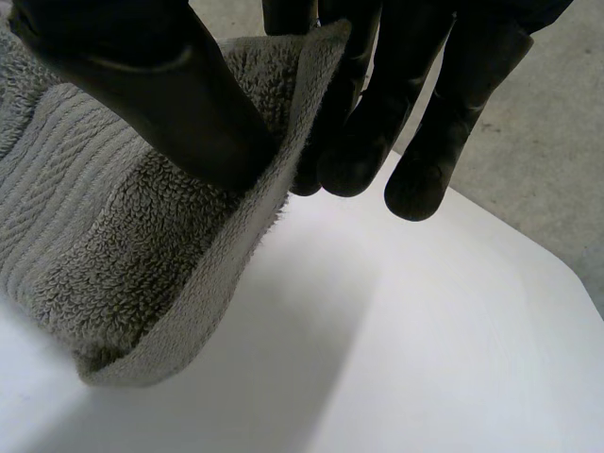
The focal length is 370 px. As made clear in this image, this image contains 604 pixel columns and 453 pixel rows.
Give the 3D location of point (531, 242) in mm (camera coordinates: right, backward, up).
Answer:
(365, -578, -29)

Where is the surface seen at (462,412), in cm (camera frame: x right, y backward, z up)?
(9.2, -20.7, -10.6)

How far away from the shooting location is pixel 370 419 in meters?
0.175

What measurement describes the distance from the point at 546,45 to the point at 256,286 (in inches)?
21.45

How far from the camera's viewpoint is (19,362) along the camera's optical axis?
0.128 m

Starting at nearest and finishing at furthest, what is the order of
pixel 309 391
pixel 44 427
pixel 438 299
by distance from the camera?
pixel 44 427, pixel 309 391, pixel 438 299

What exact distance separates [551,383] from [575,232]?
0.397 meters

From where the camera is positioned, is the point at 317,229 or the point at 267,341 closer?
the point at 267,341

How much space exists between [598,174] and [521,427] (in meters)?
0.473

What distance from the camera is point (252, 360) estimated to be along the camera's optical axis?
17.0 cm

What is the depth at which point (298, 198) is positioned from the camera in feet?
1.027

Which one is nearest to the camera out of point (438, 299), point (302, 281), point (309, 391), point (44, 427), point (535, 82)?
point (44, 427)

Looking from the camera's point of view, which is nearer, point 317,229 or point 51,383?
point 51,383

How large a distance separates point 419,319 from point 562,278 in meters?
0.370

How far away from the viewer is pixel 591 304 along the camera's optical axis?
0.474 m

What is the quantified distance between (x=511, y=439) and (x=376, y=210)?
0.217 m

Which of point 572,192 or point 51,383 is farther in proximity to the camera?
point 572,192

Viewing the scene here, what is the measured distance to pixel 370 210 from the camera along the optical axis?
365mm

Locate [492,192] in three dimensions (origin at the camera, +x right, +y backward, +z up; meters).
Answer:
(0.311, -0.594, 0.051)

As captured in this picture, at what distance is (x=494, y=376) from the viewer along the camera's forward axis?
246 mm

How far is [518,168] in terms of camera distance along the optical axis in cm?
56.8

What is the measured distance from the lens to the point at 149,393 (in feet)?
0.456

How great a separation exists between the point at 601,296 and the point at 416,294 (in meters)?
0.498
